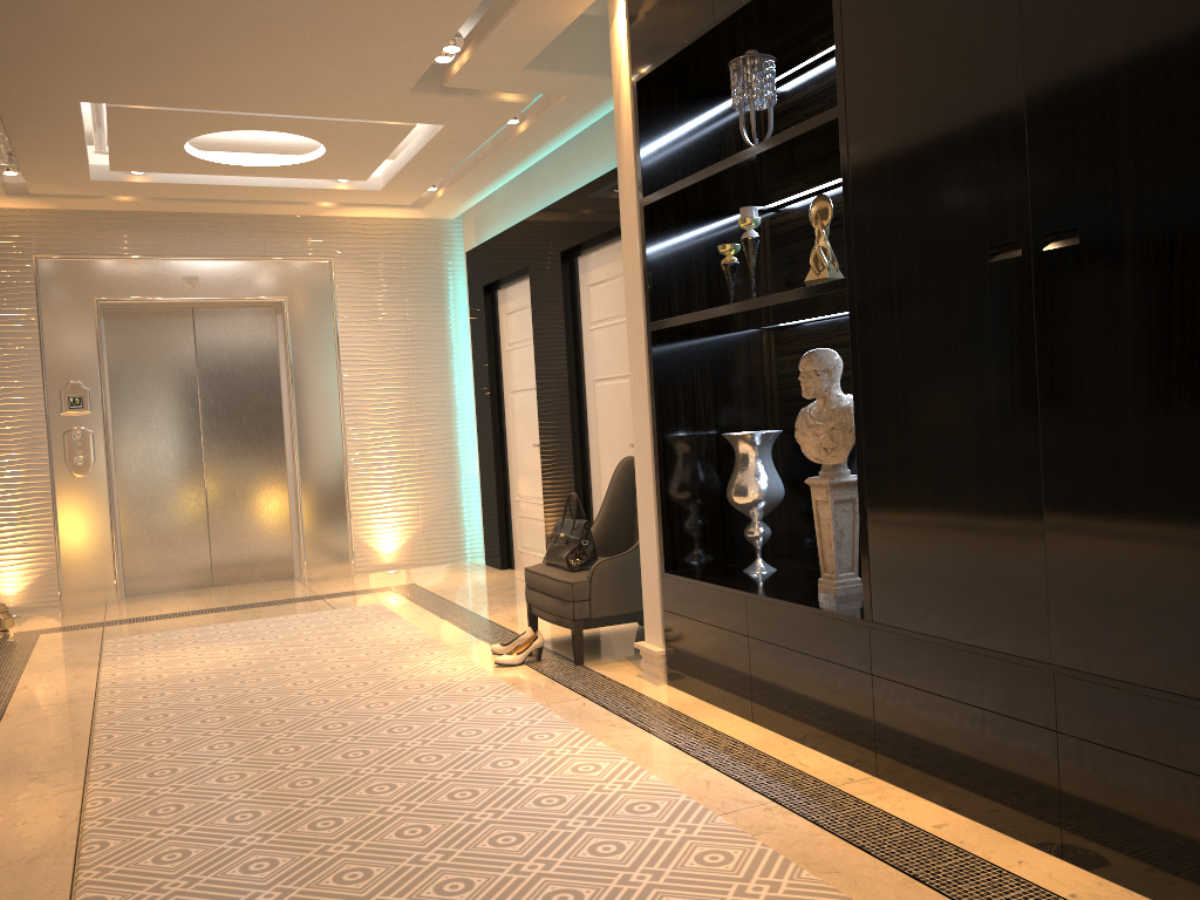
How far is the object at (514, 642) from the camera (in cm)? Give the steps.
Opposite edges: (491, 652), (536, 632)
Actual size ≈ 22.4 cm
Apparent size = √((536 − 491)² + (652 − 632)²) = 49 px
Focal length ≈ 1040 px
Depth = focal length × actual size ÷ apparent size = 1040 × 22.4 ÷ 49 = 475.4 cm
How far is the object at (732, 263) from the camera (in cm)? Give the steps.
Opposite edges: (742, 206), (733, 302)
Actual size ≈ 33.9 cm
Apparent size = √((742 − 733)² + (302 − 206)²) = 96 px
Depth = focal length × actual size ÷ apparent size = 1040 × 33.9 ÷ 96 = 367.2 cm
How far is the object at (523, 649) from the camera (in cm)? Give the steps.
Opposite edges: (494, 655), (543, 643)
Actual size ≈ 22.4 cm
Apparent size = √((543 − 494)² + (655 − 643)²) = 50 px
Depth = focal length × actual size ÷ apparent size = 1040 × 22.4 ÷ 50 = 465.9 cm
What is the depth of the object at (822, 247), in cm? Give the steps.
Opposite edges: (817, 195), (830, 280)
Actual size ≈ 27.2 cm
Apparent size = √((830 − 817)² + (280 − 195)²) = 86 px
Depth = focal length × actual size ÷ apparent size = 1040 × 27.2 ÷ 86 = 328.9 cm
